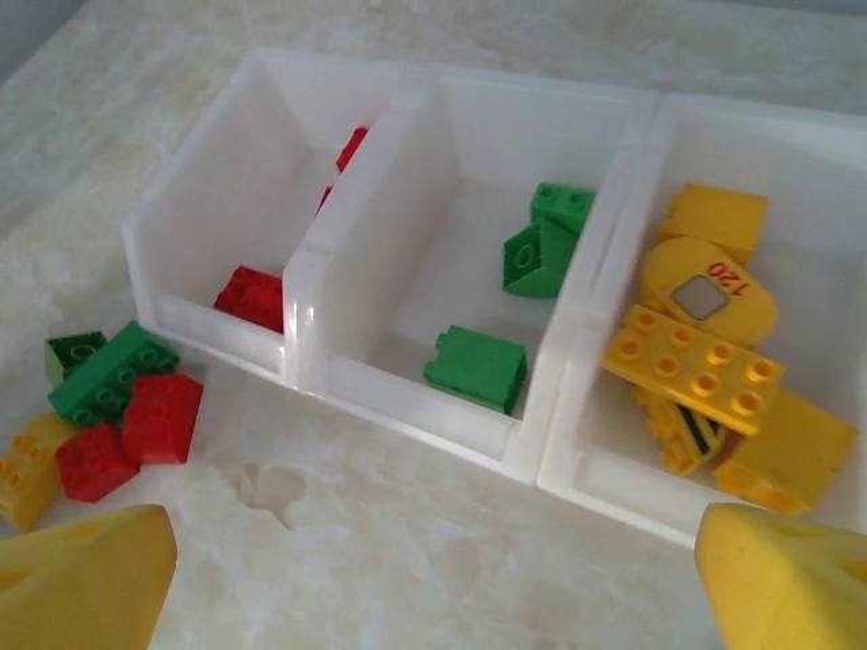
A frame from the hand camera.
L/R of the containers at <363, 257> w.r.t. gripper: Left.
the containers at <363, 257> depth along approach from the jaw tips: 7.2 inches.
